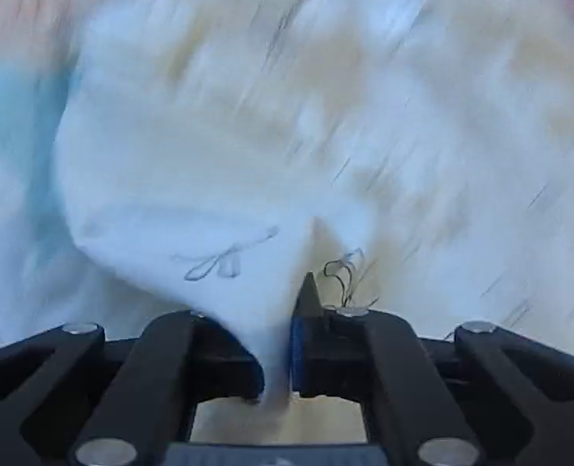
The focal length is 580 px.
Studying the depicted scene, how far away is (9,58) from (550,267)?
1.021ft

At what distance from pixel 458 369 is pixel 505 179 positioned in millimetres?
270

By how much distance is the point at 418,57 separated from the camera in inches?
13.14

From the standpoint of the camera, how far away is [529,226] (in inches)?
13.15

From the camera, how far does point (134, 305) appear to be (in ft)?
0.62

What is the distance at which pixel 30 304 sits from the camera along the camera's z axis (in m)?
0.17

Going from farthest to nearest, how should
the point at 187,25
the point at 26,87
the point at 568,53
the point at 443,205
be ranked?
the point at 568,53 > the point at 443,205 > the point at 187,25 > the point at 26,87

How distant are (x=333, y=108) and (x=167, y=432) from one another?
0.741ft

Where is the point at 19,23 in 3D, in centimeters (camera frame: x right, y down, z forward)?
(-11.2, -8.5, 21.4)

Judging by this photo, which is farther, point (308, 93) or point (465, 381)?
point (308, 93)

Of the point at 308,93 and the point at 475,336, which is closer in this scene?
the point at 475,336

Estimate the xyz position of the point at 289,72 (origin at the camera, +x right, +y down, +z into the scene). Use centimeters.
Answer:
(0.1, -7.5, 26.6)

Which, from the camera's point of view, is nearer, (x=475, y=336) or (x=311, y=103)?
(x=475, y=336)

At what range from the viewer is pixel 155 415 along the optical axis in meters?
0.07

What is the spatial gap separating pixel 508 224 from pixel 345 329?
246 millimetres

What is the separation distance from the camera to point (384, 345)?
94 mm

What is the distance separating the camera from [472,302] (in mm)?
276

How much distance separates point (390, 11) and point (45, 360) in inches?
12.44

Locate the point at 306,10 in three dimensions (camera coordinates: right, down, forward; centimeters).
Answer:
(1.1, -11.9, 29.7)

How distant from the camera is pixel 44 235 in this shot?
0.19 meters

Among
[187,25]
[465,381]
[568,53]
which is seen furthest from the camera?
[568,53]

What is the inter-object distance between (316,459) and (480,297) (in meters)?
0.23

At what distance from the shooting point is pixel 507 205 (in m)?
0.33
